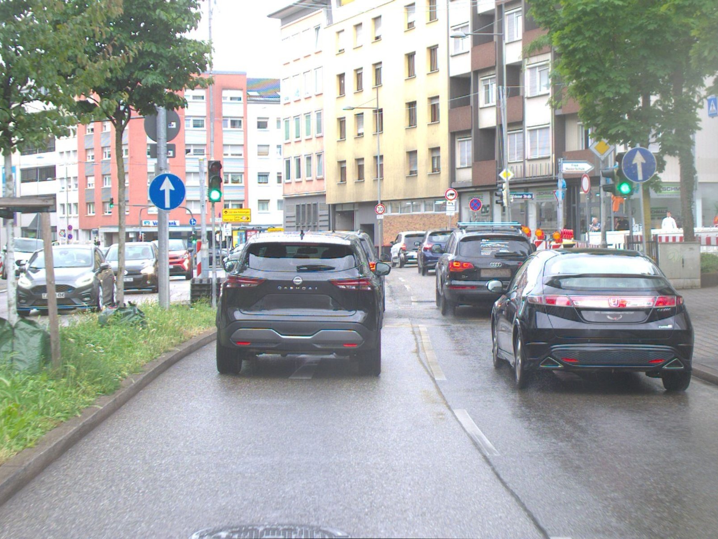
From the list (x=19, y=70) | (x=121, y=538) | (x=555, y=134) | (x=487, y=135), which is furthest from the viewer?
(x=487, y=135)

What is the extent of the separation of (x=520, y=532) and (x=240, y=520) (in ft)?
4.91

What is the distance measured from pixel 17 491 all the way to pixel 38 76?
5.21 m

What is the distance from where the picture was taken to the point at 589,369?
14.9 m

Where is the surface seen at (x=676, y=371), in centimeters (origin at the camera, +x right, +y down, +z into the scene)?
(304, 97, 1478)

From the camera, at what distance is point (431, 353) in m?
20.8

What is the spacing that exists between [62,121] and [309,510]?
603cm

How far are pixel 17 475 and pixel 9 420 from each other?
1.22 metres

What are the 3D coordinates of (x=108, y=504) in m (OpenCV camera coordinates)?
(-1.42, 1.32, 8.68)

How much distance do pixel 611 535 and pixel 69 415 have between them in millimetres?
5101

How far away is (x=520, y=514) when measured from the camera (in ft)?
28.0

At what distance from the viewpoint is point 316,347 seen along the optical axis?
53.1 feet

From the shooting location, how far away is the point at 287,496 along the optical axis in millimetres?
8962

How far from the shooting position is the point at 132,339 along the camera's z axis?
1805 cm

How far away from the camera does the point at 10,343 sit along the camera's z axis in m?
13.3

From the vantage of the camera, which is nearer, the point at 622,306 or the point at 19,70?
the point at 19,70

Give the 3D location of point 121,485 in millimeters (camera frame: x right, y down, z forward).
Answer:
(-1461, 1320, 9434)

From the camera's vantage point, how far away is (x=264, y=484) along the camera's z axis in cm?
932

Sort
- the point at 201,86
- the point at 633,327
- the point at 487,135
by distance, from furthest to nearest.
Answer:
the point at 487,135
the point at 201,86
the point at 633,327

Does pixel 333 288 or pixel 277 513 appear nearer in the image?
pixel 277 513

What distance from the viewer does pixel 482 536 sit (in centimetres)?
793

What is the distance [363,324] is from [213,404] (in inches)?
104
